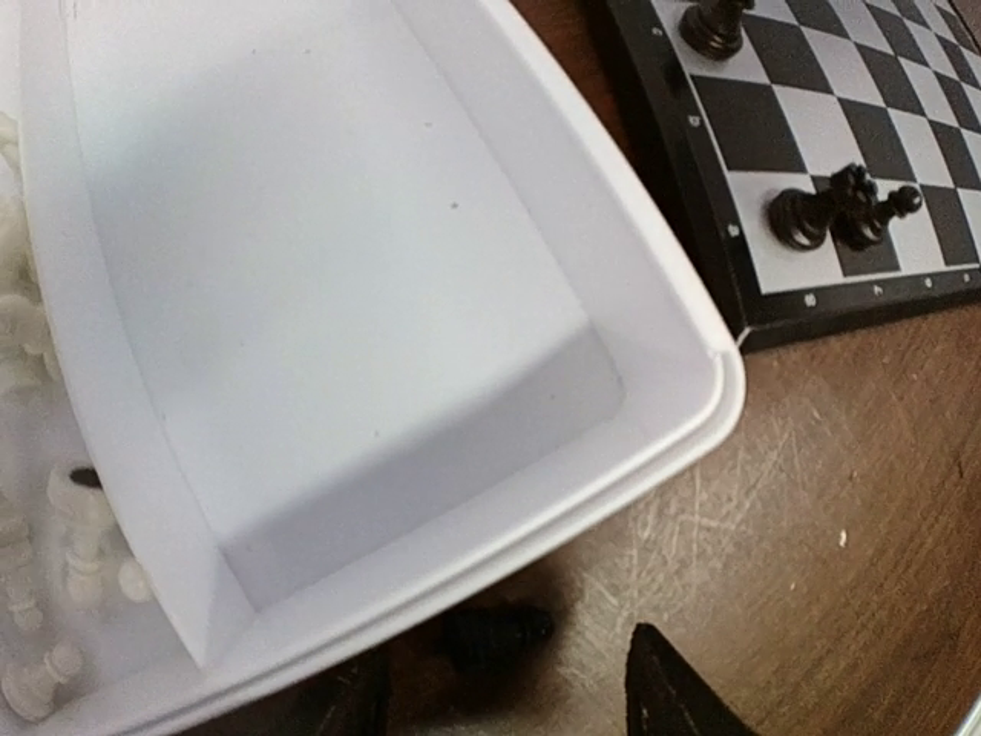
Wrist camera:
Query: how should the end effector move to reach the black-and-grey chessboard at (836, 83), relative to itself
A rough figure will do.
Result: 11 centimetres right, 13 centimetres up, 10 centimetres forward.
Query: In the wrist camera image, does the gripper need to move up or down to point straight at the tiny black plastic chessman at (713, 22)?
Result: Up.
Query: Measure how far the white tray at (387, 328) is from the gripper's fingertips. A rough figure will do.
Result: About 7 centimetres.
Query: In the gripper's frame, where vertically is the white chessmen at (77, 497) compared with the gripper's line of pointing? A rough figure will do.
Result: 3 centimetres up.
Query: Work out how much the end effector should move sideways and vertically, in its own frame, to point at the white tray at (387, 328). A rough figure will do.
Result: 3 centimetres left, 5 centimetres up.
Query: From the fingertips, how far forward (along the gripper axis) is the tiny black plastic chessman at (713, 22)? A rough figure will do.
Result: About 8 centimetres.
